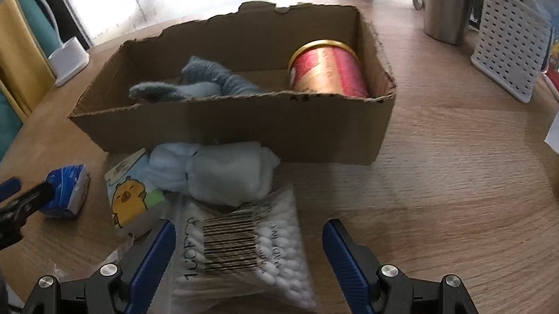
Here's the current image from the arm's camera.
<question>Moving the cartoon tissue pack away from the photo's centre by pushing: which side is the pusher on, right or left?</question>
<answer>Right</answer>
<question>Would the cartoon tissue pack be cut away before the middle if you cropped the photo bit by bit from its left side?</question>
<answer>Yes</answer>
